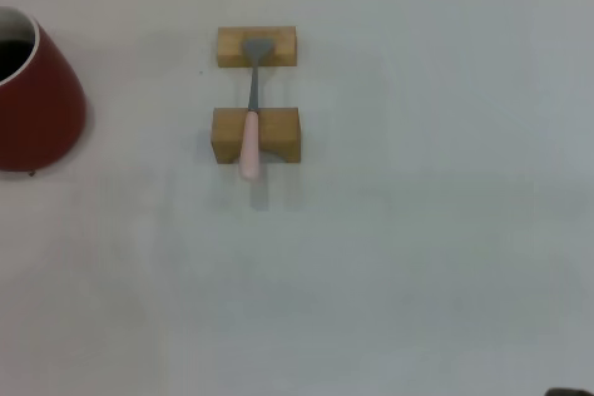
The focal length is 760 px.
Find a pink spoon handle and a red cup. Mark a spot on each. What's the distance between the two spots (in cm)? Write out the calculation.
Pink spoon handle: at (248, 157), depth ≈ 54.8 cm
Red cup: at (31, 113), depth ≈ 53.8 cm
Offset in the image plane ≈ 15.2 cm
Depth offset = 54.8 − 53.8 = 1.0 cm
Straight-line distance = √(offset in the image plane² + depth offset²) = √(15.2² + 1.0²) = 15.2 cm
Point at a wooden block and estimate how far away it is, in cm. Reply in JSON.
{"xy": [232, 38], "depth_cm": 64.3}
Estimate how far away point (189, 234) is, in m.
0.561
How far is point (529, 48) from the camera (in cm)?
66.3
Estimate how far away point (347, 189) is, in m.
0.586
